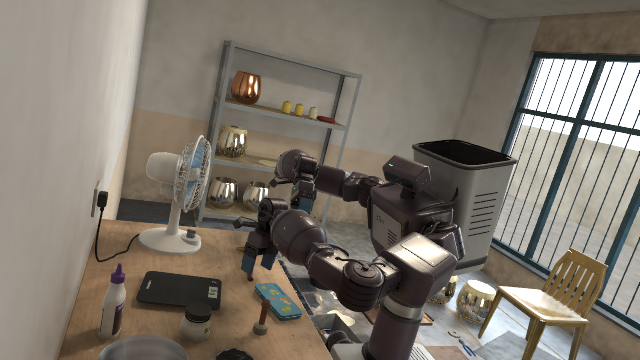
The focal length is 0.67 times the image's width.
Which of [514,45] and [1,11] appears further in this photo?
[514,45]

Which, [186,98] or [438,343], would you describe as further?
[186,98]

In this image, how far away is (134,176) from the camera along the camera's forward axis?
421.9cm

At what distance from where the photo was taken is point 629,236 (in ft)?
26.456

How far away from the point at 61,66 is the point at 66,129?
0.415ft

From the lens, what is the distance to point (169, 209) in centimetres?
424.8

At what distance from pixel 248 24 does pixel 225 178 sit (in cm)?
152.8

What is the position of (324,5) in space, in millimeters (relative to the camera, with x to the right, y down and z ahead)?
(45, -1763, 4367)

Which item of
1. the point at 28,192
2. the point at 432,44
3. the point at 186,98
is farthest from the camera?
the point at 432,44

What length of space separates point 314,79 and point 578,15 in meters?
2.563

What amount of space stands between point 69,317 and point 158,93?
338.2cm

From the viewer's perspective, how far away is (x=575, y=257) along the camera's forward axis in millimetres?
3119

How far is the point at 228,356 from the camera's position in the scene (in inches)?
39.41

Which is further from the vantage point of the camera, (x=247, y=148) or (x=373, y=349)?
(x=247, y=148)

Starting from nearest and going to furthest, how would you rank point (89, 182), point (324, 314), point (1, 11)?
point (1, 11) → point (89, 182) → point (324, 314)

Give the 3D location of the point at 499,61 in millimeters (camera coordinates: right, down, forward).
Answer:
(2015, -1330, 4853)

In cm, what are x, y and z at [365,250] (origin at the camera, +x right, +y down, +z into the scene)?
(46.8, 72.6, 445.1)

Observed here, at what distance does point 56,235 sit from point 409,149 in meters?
4.816

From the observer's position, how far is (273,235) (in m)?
1.127

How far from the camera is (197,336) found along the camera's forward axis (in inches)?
40.63

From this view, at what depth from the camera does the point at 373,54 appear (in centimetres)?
470.2

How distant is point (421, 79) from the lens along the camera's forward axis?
196.60 inches

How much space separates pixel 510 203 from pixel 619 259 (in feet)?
9.124
